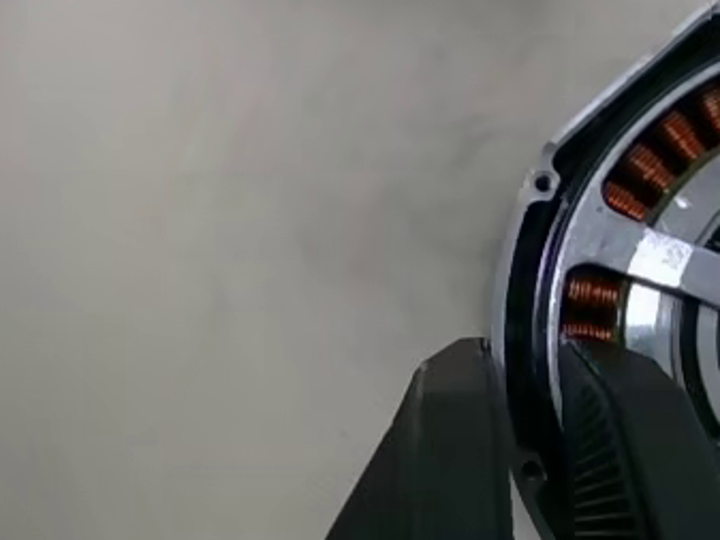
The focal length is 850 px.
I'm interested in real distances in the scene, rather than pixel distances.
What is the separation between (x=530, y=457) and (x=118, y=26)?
0.358ft

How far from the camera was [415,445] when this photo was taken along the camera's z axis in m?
0.070

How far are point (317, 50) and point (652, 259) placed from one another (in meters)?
0.075

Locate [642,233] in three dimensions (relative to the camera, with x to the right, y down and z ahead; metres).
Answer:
(0.035, -0.004, 0.103)

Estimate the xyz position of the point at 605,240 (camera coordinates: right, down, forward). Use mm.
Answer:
(31, -4, 103)

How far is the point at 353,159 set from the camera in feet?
0.483

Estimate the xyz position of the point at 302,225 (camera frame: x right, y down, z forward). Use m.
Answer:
(-0.010, -0.008, 0.148)

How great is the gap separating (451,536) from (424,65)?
100 millimetres

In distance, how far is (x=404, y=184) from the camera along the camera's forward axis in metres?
0.145

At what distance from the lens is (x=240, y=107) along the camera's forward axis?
152mm

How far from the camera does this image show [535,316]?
0.342 feet

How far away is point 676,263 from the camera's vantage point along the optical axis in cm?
10.2

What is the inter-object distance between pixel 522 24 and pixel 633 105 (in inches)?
1.72

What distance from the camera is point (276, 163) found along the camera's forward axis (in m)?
0.150

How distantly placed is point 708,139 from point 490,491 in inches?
2.35

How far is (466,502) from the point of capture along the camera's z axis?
6.5cm

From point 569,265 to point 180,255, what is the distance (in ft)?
0.248

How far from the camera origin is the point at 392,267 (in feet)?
0.473
